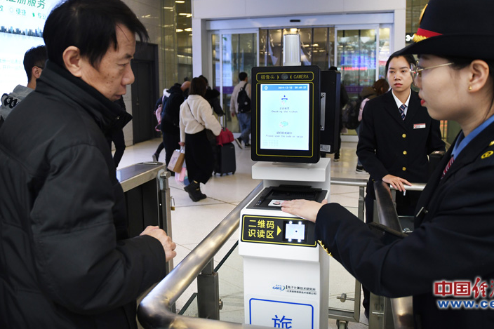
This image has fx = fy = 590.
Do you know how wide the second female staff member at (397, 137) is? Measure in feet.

roughly 1.5 ft

